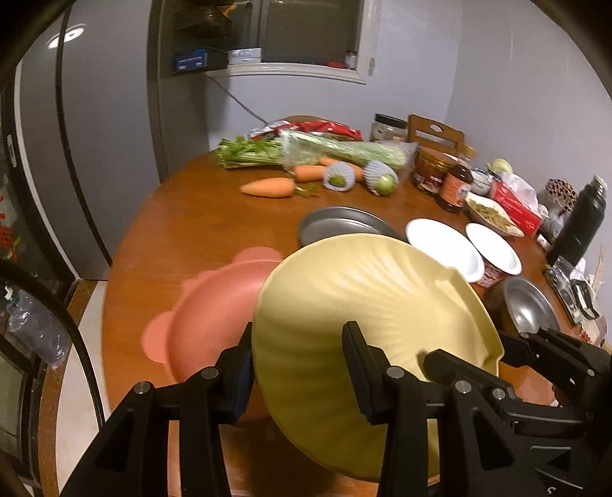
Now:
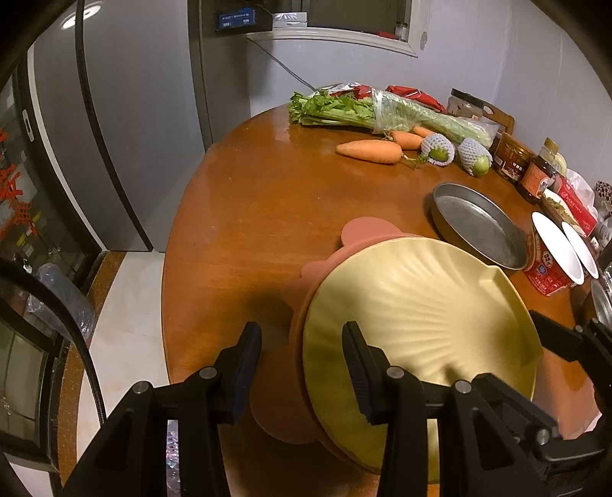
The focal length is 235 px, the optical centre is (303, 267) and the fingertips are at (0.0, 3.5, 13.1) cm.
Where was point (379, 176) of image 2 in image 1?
[274, 209]
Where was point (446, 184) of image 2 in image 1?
[325, 209]
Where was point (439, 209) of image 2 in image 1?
[302, 232]
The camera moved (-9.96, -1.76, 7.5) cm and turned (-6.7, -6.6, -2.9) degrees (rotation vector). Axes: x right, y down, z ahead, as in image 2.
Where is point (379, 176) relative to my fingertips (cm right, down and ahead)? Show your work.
Match in image 1: (274, 209)
Lens distortion: too large to triangulate
Estimated depth: about 26.8 cm
Right of the camera: about 9.5 cm
Down from the camera: about -11.3 cm
Offset = (right, down, depth) - fingertips = (9.5, -11.3, 26.8) - (0.0, 3.5, 13.1) = (9.5, -14.8, 13.7) cm
Between the fingers? no
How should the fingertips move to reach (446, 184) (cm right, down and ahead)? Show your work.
Match in image 1: (325, 209)
Lens distortion: too large to triangulate
Estimated depth: about 23.3 cm
Right of the camera: about 17.3 cm
Down from the camera: about -10.0 cm
Offset = (right, down, depth) - fingertips = (17.3, -10.0, 23.3) - (0.0, 3.5, 13.1) = (17.3, -13.5, 10.2) cm
Between the fingers? no
